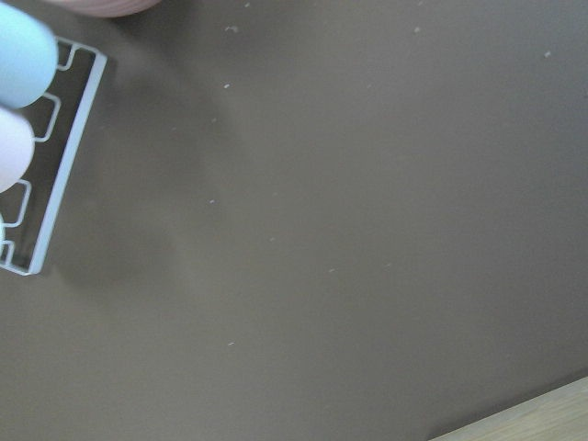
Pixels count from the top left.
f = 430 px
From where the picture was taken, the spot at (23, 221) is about 399 mm away.
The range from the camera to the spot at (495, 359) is 369 mm.
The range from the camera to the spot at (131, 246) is 404 mm.
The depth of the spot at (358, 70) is 378 mm.
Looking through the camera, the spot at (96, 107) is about 395 mm away.
